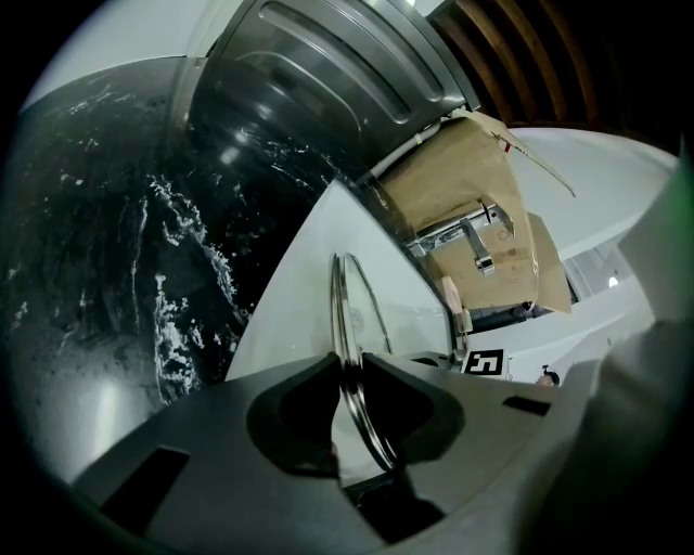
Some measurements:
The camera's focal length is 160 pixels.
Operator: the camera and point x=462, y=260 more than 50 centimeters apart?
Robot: no
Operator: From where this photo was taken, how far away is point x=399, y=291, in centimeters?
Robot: Point x=399, y=291 sits about 36.7 centimeters away.
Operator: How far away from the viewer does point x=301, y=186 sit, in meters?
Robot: Point x=301, y=186 sits about 0.125 meters away.
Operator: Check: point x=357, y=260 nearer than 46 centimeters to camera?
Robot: yes
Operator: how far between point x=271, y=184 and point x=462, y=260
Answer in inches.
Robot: I'd say 18.2 inches.
